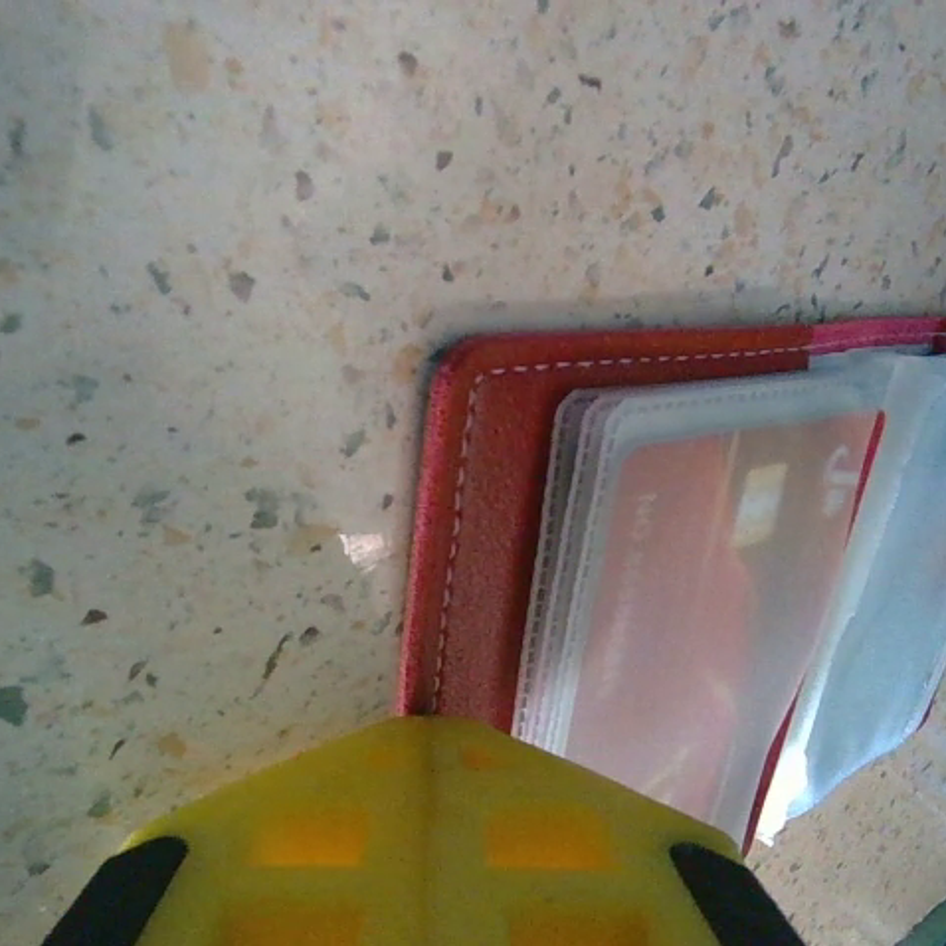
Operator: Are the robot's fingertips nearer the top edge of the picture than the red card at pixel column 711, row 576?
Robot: no
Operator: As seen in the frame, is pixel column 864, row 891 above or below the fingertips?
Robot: below
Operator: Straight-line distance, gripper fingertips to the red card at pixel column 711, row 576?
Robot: 4.3 centimeters
